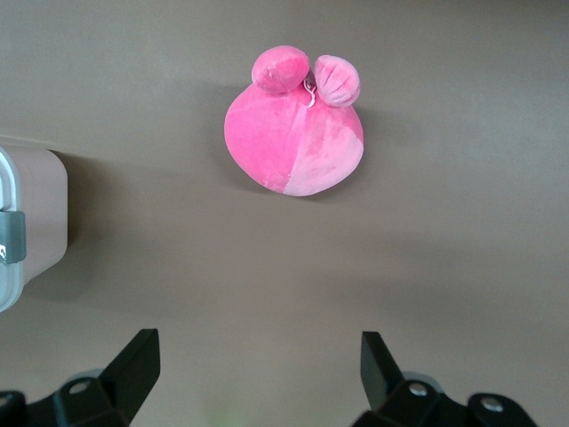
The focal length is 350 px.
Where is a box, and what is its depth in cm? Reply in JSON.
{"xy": [27, 226], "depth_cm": 43.6}
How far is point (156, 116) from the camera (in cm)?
52.9
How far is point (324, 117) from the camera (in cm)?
38.6
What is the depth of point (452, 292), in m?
0.57
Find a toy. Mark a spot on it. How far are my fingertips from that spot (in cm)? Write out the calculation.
Where the fingertips would meet: at (264, 340), depth ≈ 16.4 cm
Toy: at (294, 133), depth ≈ 38.5 cm
Forward = object depth - fingertip depth = 38.5 - 16.4 = 22.1 cm
Right of the fingertips ≈ 2.0 cm
Down from the fingertips ≈ -15.0 cm
Total distance = sqrt(forward^2 + right^2 + down^2) = sqrt(22.1^2 + 2.0^2 + (-15.0)^2) = 26.8 cm
